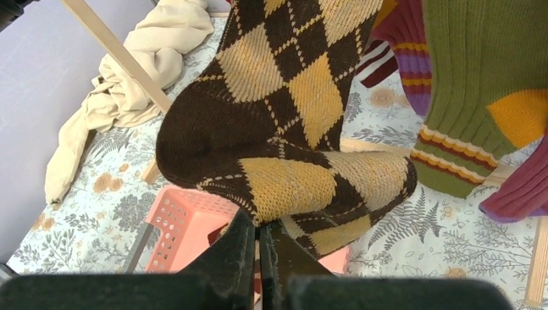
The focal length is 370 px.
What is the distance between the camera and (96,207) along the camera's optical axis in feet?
2.294

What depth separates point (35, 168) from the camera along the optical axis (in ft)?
2.542

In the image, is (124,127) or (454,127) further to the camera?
(124,127)

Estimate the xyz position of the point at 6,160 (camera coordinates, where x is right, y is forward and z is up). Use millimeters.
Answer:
(-549, 724, -11)

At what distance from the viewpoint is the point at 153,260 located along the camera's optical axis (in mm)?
533

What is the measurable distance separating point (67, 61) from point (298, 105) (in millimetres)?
796

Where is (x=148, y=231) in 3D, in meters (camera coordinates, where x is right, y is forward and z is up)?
(-0.182, 0.522, -0.111)

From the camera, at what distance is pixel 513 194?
35.2cm

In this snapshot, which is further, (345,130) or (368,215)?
(345,130)

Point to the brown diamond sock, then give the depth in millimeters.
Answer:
[279,78], 166 millimeters

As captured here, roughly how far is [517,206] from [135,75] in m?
0.554

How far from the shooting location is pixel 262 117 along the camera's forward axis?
0.524 ft

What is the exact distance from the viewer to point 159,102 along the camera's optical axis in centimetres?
65.3

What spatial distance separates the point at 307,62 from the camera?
0.566ft

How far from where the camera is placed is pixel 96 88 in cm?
80.0

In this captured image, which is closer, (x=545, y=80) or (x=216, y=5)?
(x=545, y=80)

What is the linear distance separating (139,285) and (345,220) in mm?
127
